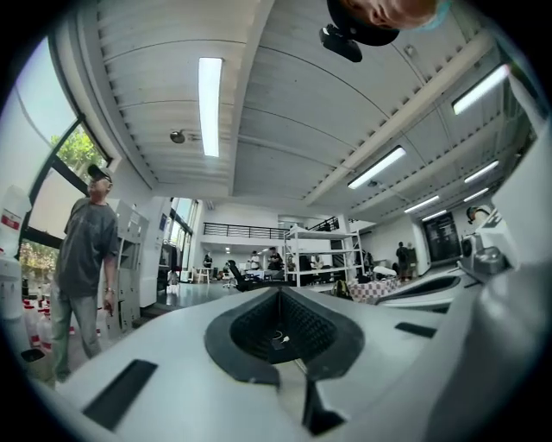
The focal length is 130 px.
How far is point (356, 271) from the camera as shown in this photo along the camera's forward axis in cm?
344.4

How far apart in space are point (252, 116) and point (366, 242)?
6412 mm

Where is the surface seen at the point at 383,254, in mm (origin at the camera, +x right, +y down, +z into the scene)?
(4518, 1367, 4569)

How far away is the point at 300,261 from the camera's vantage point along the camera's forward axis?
3.421 metres

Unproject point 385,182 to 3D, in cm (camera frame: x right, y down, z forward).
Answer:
(269.6, -98.8, 260.8)

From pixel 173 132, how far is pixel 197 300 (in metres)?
3.311

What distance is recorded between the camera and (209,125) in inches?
43.26

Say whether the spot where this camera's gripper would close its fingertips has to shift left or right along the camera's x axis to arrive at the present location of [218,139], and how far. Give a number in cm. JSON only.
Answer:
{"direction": "left", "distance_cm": 69.5}

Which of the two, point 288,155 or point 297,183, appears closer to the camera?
point 288,155

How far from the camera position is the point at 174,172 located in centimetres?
216.2

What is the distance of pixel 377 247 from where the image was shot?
15.969 ft

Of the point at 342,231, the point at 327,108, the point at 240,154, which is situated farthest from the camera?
the point at 342,231

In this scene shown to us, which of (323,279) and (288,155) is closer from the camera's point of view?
(288,155)

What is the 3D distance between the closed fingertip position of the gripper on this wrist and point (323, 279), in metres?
3.709

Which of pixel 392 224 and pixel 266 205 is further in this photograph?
pixel 392 224

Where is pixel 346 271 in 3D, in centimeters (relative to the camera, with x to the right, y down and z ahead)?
(199.6, 143.2, 338.7)

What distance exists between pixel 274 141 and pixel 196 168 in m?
1.588

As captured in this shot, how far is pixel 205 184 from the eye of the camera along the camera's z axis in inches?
105.04

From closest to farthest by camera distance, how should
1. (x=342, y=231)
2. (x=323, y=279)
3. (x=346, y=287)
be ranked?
(x=346, y=287), (x=323, y=279), (x=342, y=231)

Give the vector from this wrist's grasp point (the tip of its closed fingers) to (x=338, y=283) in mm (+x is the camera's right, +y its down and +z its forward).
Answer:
(922, 883, 1660)

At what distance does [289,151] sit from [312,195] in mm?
1404

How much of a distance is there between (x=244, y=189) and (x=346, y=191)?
253.6cm

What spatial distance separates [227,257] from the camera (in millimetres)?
5212

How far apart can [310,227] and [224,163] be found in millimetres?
4784

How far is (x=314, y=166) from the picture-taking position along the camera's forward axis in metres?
2.284

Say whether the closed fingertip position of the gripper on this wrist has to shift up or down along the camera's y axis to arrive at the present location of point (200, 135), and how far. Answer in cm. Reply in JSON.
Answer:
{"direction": "up", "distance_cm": 132.1}

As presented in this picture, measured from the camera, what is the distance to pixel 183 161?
1933 mm
